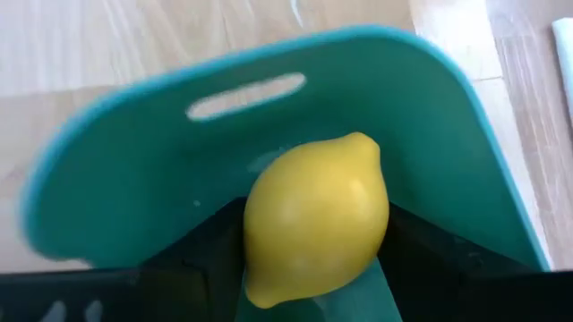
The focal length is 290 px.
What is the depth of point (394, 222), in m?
0.088
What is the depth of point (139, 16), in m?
0.121
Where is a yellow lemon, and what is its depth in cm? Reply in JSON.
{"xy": [317, 208], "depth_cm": 7.7}
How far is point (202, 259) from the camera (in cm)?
6.3
